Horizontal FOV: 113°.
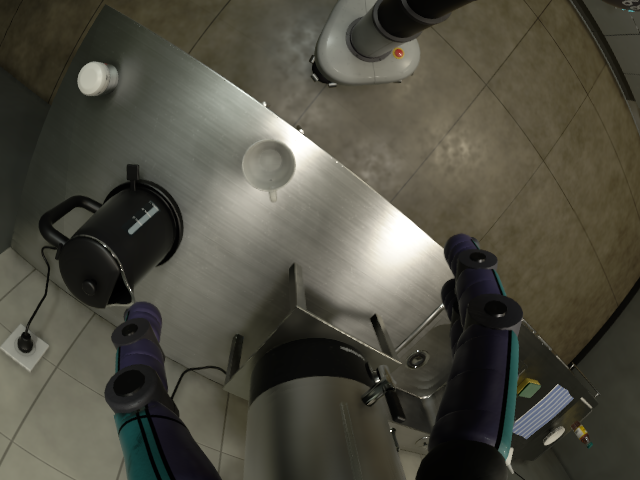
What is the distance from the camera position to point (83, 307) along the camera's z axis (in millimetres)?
640

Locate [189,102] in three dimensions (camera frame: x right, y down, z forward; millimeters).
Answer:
(-231, -243, 510)

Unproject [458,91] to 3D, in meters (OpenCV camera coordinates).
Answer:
(0.682, -0.731, 1.390)

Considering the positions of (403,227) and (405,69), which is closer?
(403,227)

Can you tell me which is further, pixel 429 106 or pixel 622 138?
pixel 622 138

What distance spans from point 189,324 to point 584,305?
2.95 meters

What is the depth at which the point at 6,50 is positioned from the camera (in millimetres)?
990

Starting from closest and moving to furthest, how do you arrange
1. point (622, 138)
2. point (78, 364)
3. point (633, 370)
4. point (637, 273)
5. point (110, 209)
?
1. point (110, 209)
2. point (78, 364)
3. point (622, 138)
4. point (633, 370)
5. point (637, 273)

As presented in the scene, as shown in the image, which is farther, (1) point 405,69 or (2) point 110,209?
(1) point 405,69

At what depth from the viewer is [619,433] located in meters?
1.57

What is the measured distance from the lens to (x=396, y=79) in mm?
1123

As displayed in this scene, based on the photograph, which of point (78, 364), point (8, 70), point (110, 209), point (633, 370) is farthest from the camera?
point (633, 370)

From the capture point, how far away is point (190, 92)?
503 mm

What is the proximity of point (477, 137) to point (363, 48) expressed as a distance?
847 mm

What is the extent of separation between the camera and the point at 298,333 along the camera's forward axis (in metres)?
0.53

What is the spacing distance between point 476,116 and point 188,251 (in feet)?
4.90

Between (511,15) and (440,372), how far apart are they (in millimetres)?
1781

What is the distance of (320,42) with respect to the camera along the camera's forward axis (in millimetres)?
1043

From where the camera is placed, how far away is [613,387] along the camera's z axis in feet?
6.13

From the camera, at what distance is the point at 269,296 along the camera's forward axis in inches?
26.68

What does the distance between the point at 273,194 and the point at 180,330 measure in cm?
41.2

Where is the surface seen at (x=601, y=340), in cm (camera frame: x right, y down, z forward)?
(274.2, 97.9, 223.0)

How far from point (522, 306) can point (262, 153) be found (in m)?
2.20
